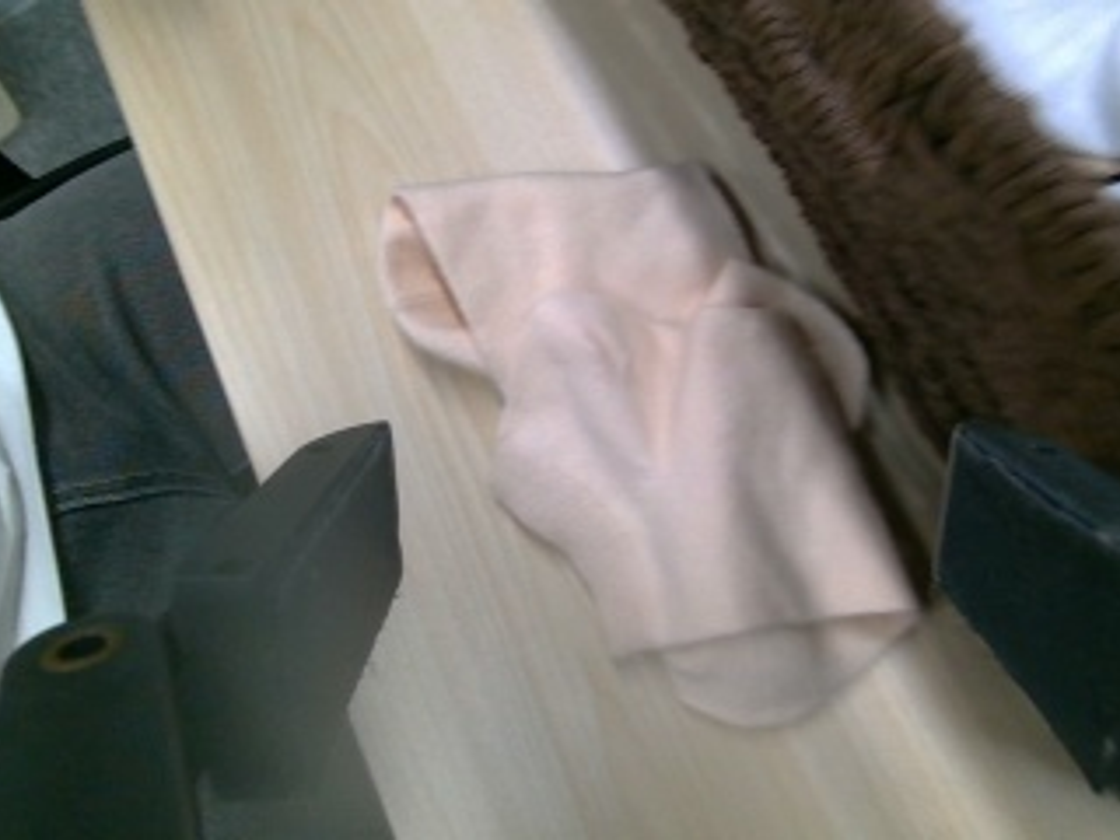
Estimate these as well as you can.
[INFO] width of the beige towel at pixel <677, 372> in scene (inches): 4
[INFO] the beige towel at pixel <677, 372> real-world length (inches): 6
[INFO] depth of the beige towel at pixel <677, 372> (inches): 8
